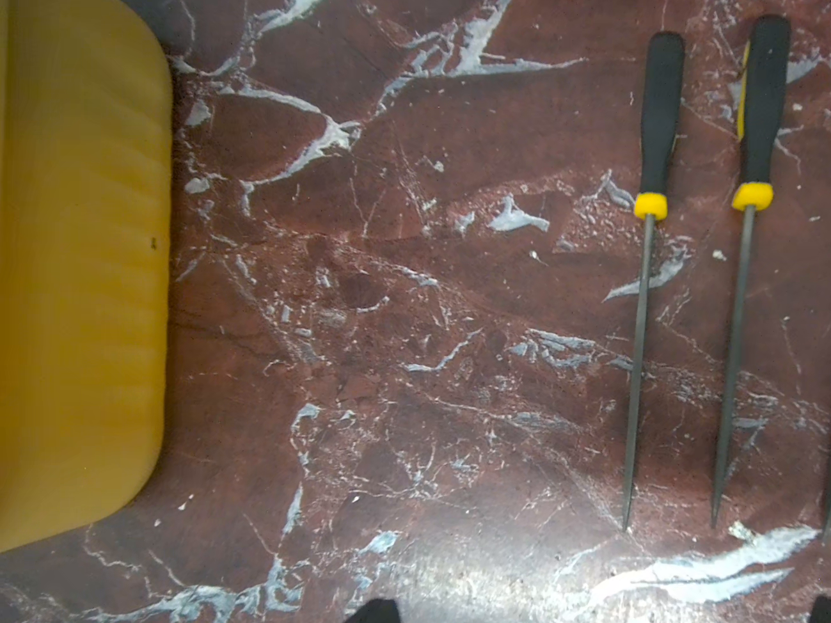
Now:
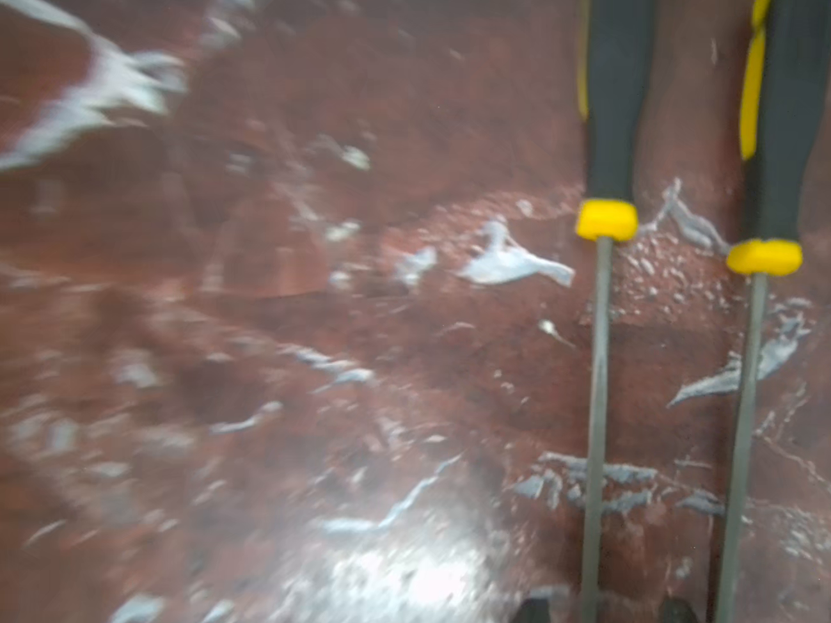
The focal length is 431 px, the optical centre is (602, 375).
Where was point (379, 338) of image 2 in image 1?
[443, 261]
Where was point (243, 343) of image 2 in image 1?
[375, 264]
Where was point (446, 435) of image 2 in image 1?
[475, 316]
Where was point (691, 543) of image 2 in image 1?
[616, 389]
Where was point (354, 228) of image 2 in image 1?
[435, 202]
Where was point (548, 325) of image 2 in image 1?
[534, 254]
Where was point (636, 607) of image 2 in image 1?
[581, 429]
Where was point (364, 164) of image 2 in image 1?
[442, 169]
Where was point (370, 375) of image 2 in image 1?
[436, 282]
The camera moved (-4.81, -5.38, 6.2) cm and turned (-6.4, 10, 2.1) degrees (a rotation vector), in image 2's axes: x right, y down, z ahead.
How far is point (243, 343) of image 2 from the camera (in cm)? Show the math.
Same point in image 1: (375, 264)
Lens distortion: small
Without the rotation = (375, 264) rotated by (6.4, -10, -2.1) degrees = (251, 205)
Parallax in y = 205 - 343 = -138 px
Pixels from centre = 205 - 375 = -170 px
Depth = (focal length * move down - pixels from centre * move ahead) / parallax = (431 * (-5.38) - (-170) * 6.2) / (-138) = (-2318.78 - (-1054)) / (-138) = -1264.78 / (-138) = 9.2 cm
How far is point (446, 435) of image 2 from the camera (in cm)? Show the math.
Same point in image 1: (475, 316)
Lens distortion: small
Without the rotation = (475, 316) rotated by (6.4, -10, -2.1) degrees = (381, 266)
Parallax in y = 266 - 435 = -169 px
Pixels from centre = 266 - 375 = -109 px
Depth = (focal length * move down - pixels from centre * move ahead) / parallax = (431 * (-5.38) - (-109) * 6.2) / (-169) = (-2318.78 - (-675.8)) / (-169) = -1642.98 / (-169) = 9.7 cm
